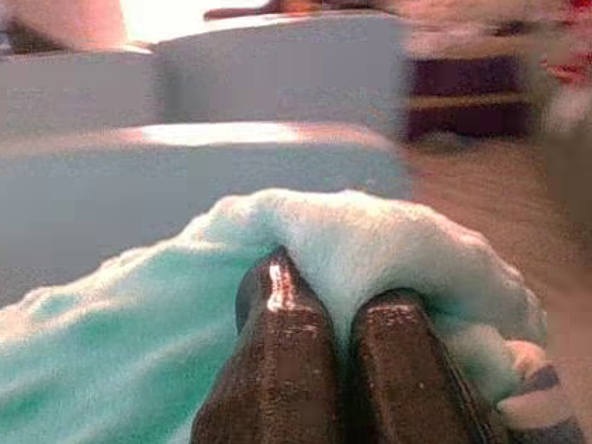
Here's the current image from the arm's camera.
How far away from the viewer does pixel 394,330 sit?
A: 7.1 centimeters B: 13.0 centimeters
A: 7.1 centimeters
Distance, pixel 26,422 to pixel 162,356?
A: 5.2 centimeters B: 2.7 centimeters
B: 2.7 centimeters
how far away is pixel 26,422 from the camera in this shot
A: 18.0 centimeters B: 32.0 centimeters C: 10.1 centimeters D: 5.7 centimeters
C: 10.1 centimeters
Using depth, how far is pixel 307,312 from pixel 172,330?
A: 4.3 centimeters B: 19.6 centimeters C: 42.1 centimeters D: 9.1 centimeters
A: 4.3 centimeters
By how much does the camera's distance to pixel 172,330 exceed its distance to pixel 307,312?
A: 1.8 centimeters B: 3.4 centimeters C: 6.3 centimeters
B: 3.4 centimeters
